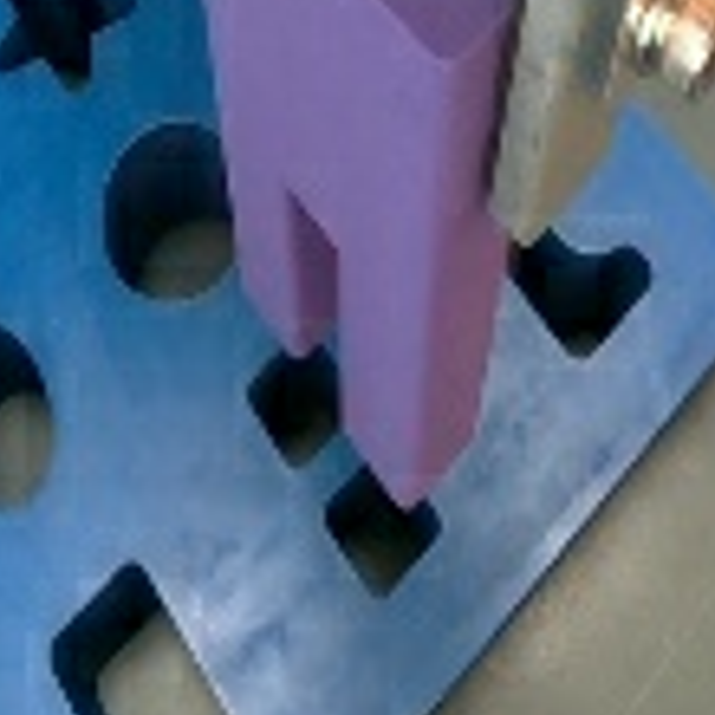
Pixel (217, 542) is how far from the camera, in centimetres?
Approx. 26.6 cm
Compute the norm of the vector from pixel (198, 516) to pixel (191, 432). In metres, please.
Approx. 0.017 m
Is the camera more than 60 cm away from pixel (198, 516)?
No
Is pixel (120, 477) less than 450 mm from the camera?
Yes
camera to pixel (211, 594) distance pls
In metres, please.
Approx. 0.263 m
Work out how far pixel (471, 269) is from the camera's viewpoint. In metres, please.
Approx. 0.161 m
